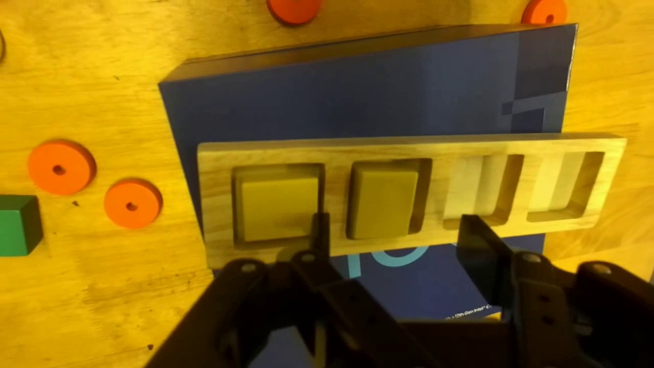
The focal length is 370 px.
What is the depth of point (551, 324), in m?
0.086
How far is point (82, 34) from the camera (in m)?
0.229
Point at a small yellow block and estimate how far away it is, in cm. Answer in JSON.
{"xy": [384, 180], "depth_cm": 16.4}
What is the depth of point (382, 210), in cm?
17.1
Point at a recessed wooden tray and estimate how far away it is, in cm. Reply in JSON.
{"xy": [530, 180], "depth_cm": 19.4}
